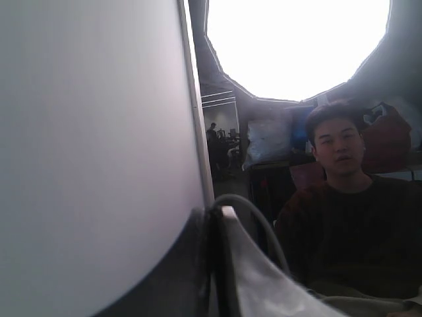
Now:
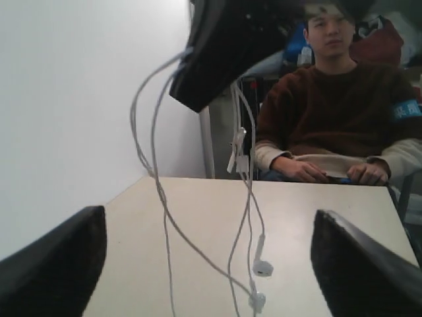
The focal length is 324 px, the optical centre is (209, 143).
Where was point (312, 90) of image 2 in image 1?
[328, 212]
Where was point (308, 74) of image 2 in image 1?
[321, 192]
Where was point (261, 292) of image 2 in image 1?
out of view
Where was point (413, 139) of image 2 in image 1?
out of view
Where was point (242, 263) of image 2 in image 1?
out of view
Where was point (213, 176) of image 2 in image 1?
hidden
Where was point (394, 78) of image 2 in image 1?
[416, 198]
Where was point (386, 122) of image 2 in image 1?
[417, 249]
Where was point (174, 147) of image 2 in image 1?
hidden
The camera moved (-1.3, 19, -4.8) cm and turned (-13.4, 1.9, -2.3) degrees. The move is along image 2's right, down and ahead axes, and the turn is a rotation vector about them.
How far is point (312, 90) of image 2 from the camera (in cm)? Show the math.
Match in image 1: (328, 212)
Lens distortion: small
Without the rotation = (328, 212) rotated by (13.4, -1.9, 2.3) degrees = (312, 139)
Shift in y = 139 - 90 = 49 px
Pixels from centre = 139 - 143 = -4 px
Depth = (focal length · move down - pixels from centre · move ahead) / shift = (324 · 19 - (-4) · (-4.8)) / 49 = (6156 - 19.2) / 49 = 6136.8 / 49 = 125.2 cm
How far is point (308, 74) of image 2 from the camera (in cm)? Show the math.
Match in image 1: (321, 192)
Lens distortion: small
Without the rotation = (321, 192) rotated by (13.4, -1.9, 2.3) degrees = (308, 120)
Shift in y = 120 - 74 = 46 px
Pixels from centre = 120 - 143 = -23 px
Depth = (focal length · move down - pixels from centre · move ahead) / shift = (324 · 19 - (-23) · (-4.8)) / 46 = (6156 - 110.4) / 46 = 6045.6 / 46 = 131.4 cm
